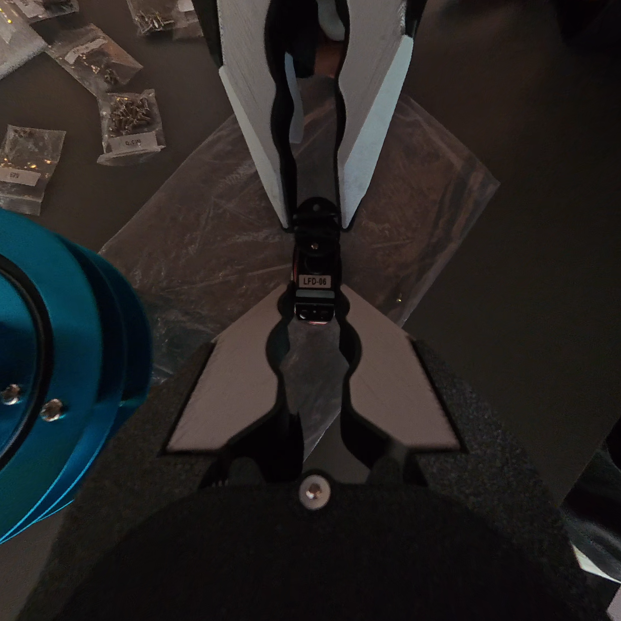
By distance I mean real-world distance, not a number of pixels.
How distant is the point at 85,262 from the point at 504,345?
21.3cm

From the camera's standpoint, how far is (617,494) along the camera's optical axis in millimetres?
199

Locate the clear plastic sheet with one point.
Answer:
(210, 231)

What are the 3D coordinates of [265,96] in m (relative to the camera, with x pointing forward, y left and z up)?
(0.106, 0.017, 0.081)

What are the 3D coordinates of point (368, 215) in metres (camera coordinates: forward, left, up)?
(0.179, -0.038, 0.062)

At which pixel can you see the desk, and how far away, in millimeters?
[525, 160], 184 millimeters

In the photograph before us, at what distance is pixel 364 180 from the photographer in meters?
0.110

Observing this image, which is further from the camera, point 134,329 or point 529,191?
point 529,191

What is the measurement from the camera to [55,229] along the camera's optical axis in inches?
7.18

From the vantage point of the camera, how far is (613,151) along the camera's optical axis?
0.601 feet

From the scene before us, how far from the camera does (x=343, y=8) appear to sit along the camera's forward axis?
0.097 metres

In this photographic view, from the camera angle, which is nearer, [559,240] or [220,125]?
[559,240]

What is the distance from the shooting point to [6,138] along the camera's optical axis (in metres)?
0.194

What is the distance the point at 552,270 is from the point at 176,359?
0.775ft

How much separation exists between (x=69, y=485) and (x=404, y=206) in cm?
20.8

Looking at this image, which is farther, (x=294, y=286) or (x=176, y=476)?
(x=294, y=286)

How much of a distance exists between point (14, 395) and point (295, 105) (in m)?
0.165

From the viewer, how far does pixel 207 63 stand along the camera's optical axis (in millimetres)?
203

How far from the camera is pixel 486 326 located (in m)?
0.165
